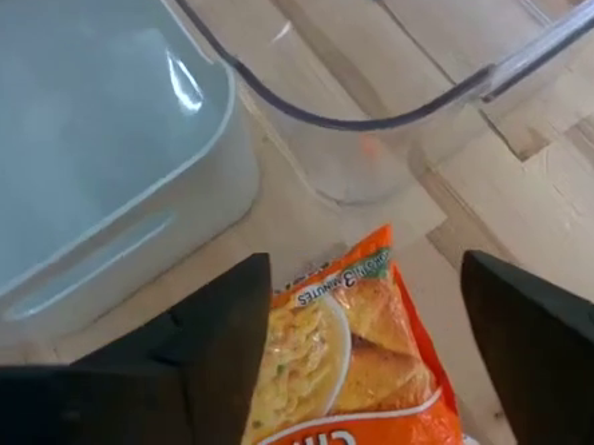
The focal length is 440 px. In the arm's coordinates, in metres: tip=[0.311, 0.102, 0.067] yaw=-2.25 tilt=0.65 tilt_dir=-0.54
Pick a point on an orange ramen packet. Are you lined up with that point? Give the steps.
Orange ramen packet: at (344, 364)
Going straight down, the gripper lands at: (378, 294)
Error right in the picture ≈ -0.012 m
Error up in the picture ≈ -0.024 m
Picture right, in the arm's axes = (cos(yaw), sin(yaw)) = (cos(-2.25), sin(-2.25)) = (-0.628, -0.778)
Picture up, in the arm's axes = (-sin(yaw), cos(yaw)) = (0.778, -0.628)
Move = error right × picture right + error up × picture up = -0.012 × (-0.628, -0.778) + (-0.024) × (0.778, -0.628) = (-0.011, 0.024) m
Goal = tip + move = (0.311, 0.102) + (-0.011, 0.024) = (0.300, 0.126) m
Distance to move = √((-0.011)² + 0.024²) = 0.026 m
Lined up (within 0.02 m)? 0.026 ≥ 0.02, so no
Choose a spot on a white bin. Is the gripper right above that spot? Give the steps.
White bin: at (43, 138)
Going straight down, the gripper lands at: (378, 294)
Error right in the picture ≈ -0.162 m
Error up in the picture ≈ 0.077 m
Picture right, in the arm's axes = (cos(yaw), sin(yaw)) = (cos(-2.25), sin(-2.25)) = (-0.628, -0.778)
Picture up, in the arm's axes = (-sin(yaw), cos(yaw)) = (0.778, -0.628)
Move = error right × picture right + error up × picture up = -0.162 × (-0.628, -0.778) + 0.077 × (0.778, -0.628) = (0.162, 0.078) m
Goal = tip + move = (0.311, 0.102) + (0.162, 0.078) = (0.473, 0.180) m
Distance to move = √(0.162² + 0.078²) = 0.180 m
Lined up (within 0.02 m)? 0.180 ≥ 0.02, so no
